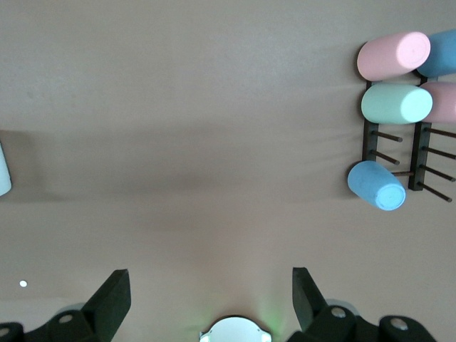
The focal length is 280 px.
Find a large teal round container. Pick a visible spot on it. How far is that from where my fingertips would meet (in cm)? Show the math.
Where the fingertips would meet: pixel (211, 272), depth ≈ 16.4 cm
Large teal round container: pixel (390, 103), depth ≈ 47.2 cm
Ahead = object depth - fingertip depth = 47.2 - 16.4 = 30.8 cm
Right of the fingertips ≈ 28.7 cm
Down from the fingertips ≈ -17.8 cm
Distance = sqrt(ahead^2 + right^2 + down^2) = sqrt(30.8^2 + 28.7^2 + (-17.8)^2) = 45.7 cm
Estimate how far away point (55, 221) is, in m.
0.649
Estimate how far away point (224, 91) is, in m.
0.557
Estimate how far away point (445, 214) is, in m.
0.627
